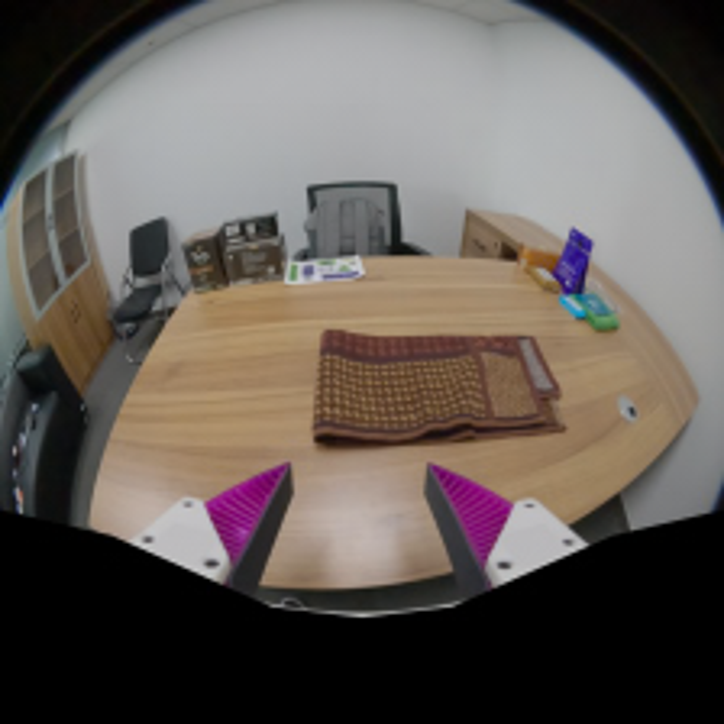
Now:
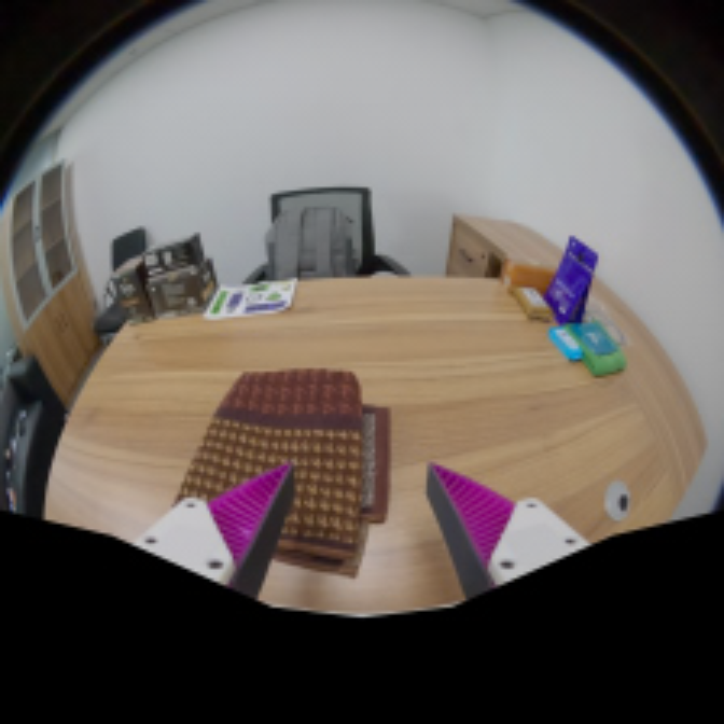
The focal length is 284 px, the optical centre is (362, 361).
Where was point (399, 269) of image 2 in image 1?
[425, 254]
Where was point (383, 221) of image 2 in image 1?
[399, 214]
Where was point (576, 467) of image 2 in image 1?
[592, 383]
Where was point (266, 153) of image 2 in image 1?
[291, 148]
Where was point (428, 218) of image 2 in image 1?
[440, 211]
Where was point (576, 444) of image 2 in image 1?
[589, 369]
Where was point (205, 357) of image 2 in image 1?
[300, 311]
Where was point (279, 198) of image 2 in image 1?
[314, 190]
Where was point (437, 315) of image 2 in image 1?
[478, 284]
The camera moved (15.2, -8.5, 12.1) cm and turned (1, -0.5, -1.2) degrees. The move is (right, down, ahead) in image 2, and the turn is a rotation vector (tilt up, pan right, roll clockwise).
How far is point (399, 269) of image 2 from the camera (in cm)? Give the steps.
Same point in image 1: (425, 254)
Lens distortion: too large to triangulate
Depth ≈ 99.7 cm
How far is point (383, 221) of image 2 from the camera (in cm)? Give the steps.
Same point in image 1: (399, 214)
Lens distortion: too large to triangulate
Depth ≈ 155.3 cm
